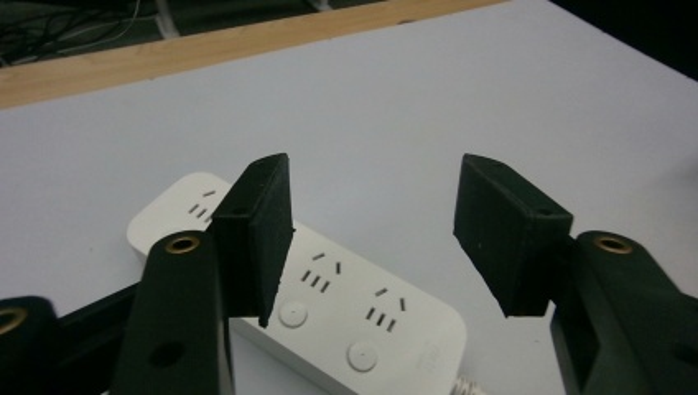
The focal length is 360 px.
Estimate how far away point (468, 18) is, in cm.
51.6
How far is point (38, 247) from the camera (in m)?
0.227
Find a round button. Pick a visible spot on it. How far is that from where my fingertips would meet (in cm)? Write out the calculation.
Where the fingertips would meet: pixel (364, 182), depth: about 10.8 cm
Round button: pixel (362, 354), depth: about 17.9 cm
Ahead = object depth - fingertip depth = 17.9 - 10.8 = 7.1 cm
Right of the fingertips: about 0.2 cm
Down from the fingertips: about 8.3 cm
Total distance = sqrt(ahead^2 + right^2 + down^2) = sqrt(7.1^2 + 0.2^2 + 8.3^2) = 10.9 cm
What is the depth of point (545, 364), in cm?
22.0
